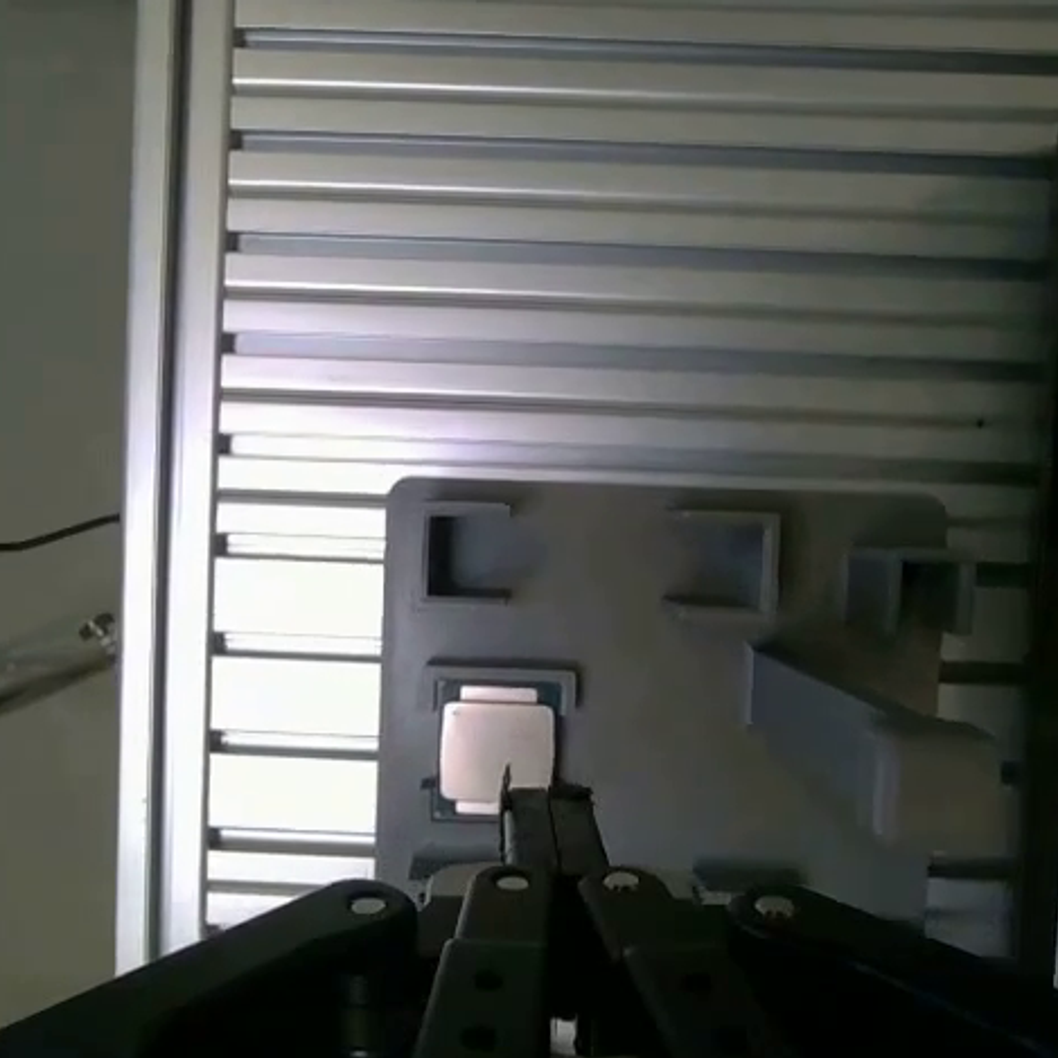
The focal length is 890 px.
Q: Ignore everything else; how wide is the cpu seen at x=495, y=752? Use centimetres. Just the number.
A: 4
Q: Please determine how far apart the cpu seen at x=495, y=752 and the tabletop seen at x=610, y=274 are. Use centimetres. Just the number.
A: 19
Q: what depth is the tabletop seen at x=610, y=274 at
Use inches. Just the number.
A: 14
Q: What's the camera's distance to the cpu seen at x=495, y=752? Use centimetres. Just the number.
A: 33
